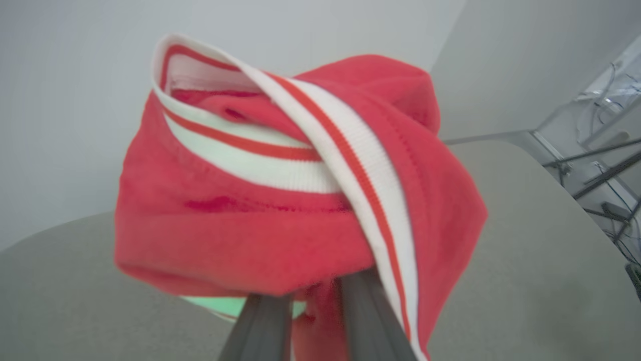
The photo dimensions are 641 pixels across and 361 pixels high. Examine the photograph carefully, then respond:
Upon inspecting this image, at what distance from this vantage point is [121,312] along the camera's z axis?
0.908 feet

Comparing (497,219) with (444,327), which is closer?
(444,327)

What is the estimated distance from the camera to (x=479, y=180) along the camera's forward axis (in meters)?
0.498

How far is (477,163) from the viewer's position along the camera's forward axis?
1.757ft

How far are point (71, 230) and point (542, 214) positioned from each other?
0.810 metres

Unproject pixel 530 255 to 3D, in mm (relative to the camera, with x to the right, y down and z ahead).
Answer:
(355, 142, 406)

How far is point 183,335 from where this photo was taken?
273 millimetres

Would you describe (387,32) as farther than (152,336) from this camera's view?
Yes

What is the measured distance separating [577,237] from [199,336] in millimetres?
675

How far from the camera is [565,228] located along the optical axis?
0.467m

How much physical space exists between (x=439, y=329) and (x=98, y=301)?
0.428 metres

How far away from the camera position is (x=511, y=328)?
33.1 centimetres

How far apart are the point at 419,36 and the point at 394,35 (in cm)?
5.9

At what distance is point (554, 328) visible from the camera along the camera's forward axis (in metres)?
0.344

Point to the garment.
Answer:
(281, 216)

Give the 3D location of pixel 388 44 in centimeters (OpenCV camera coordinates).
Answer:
(12.6, -24.2, 45.9)

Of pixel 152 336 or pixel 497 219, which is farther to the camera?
pixel 497 219

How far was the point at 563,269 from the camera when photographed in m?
0.406
